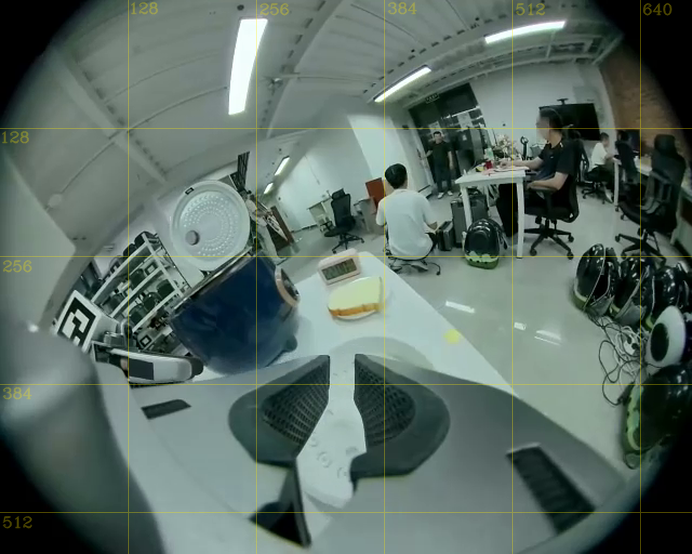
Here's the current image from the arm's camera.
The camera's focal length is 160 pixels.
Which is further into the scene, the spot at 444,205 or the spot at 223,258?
spot at 444,205
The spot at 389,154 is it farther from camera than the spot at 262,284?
Yep.
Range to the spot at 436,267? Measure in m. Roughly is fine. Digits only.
1.5
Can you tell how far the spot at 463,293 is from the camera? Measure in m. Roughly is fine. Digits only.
1.1
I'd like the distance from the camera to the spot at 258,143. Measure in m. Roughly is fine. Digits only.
2.5
